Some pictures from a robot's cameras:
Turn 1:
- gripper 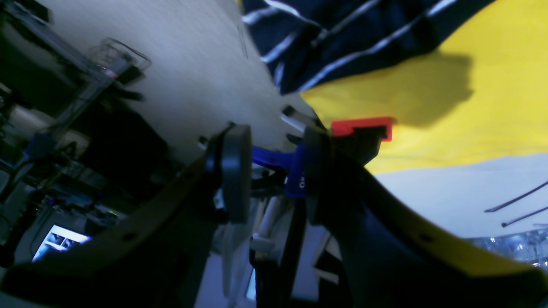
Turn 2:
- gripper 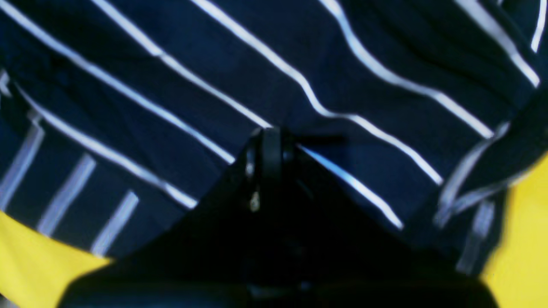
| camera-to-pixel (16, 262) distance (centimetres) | 13.0 |
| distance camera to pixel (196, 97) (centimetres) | 11.8 |
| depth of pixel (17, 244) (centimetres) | 12.8 |
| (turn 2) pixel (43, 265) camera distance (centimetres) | 13.1 |
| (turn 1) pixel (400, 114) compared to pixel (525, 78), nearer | pixel (525, 78) |
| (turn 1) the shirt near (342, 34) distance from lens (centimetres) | 14.6 |
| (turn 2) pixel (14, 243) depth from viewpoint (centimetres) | 12.8 |
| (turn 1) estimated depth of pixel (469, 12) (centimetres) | 11.8 |
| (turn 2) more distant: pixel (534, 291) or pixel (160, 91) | pixel (534, 291) |
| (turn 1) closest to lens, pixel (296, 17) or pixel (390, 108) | pixel (296, 17) |
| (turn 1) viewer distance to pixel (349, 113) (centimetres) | 20.0 |
